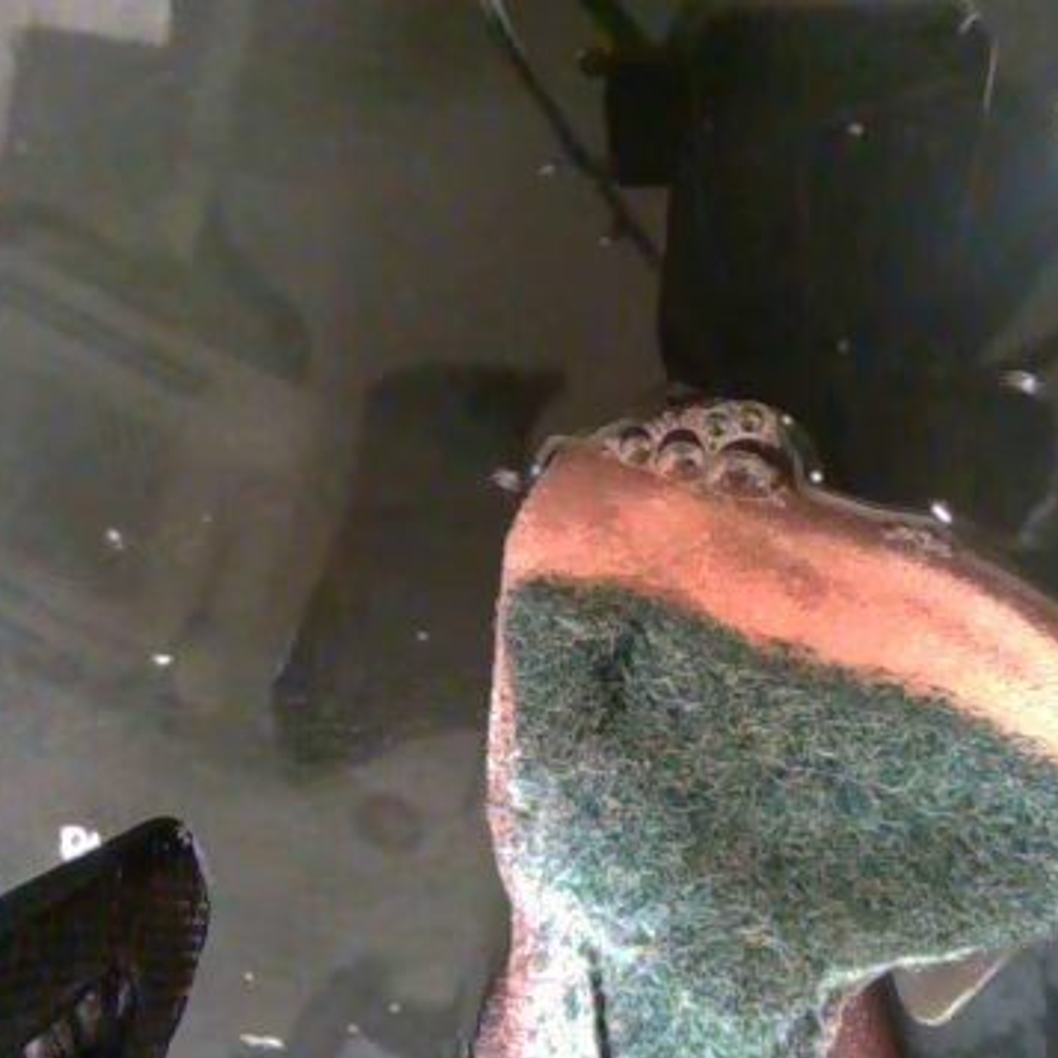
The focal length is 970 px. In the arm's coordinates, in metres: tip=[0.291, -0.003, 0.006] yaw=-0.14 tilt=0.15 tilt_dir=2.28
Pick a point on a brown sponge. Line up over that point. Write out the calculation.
Brown sponge: at (801, 774)
Spot straight below the gripper: (662, 876)
Error right in the picture: about 0.012 m
Error up in the picture: about 0.020 m
Picture right, in the arm's axes = (cos(yaw), sin(yaw)) = (cos(-0.14), sin(-0.14)) = (0.990, -0.140)
Picture up, in the arm's axes = (-sin(yaw), cos(yaw)) = (0.140, 0.990)
Move = error right * picture right + error up * picture up = 0.012 * (0.990, -0.140) + 0.020 * (0.140, 0.990) = (0.015, 0.018) m
Goal = tip + move = (0.291, -0.003) + (0.015, 0.018) = (0.306, 0.015) m
Distance to move = sqrt(0.015^2 + 0.018^2) = 0.023 m
Already lined up (within 0.02 m)? 0.023 >= 0.02, so no
